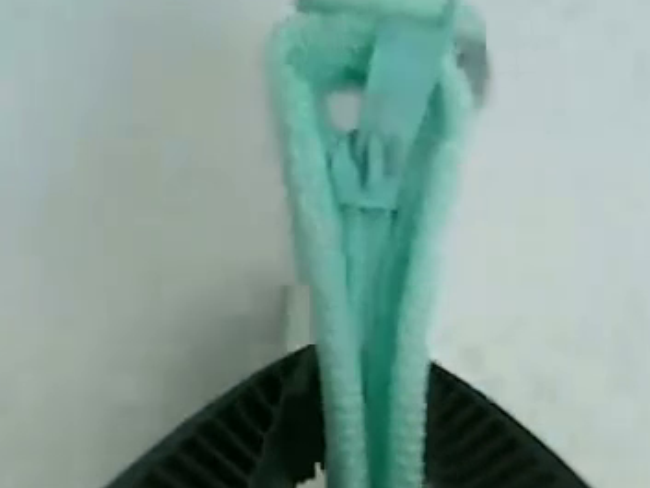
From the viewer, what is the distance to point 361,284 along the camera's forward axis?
136 millimetres

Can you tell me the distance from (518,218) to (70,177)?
18.0 centimetres

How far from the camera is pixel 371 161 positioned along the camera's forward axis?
13.9 cm

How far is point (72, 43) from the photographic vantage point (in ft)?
1.184

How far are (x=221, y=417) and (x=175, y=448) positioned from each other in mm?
10

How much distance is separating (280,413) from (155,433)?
0.673 ft

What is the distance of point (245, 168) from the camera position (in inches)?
12.87

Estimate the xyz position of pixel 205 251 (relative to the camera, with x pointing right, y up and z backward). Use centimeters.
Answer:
(-4.6, -0.3, -32.3)

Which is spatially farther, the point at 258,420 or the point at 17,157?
the point at 17,157

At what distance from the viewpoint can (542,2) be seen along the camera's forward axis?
31.1 cm

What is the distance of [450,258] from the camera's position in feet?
0.976

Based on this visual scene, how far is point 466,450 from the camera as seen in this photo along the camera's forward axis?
112 millimetres

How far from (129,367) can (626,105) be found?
20.8cm

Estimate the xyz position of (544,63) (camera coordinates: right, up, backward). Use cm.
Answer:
(8.2, 6.7, -30.5)

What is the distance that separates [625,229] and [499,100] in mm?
67

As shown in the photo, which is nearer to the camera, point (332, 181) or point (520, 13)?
point (332, 181)

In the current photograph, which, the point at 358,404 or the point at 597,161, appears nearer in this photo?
the point at 358,404

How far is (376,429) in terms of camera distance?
0.128 meters

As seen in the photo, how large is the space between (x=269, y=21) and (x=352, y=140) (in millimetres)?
213

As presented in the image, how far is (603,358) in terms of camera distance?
0.276 m

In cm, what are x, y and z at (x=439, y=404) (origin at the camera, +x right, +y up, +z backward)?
(1.7, -2.4, -12.4)
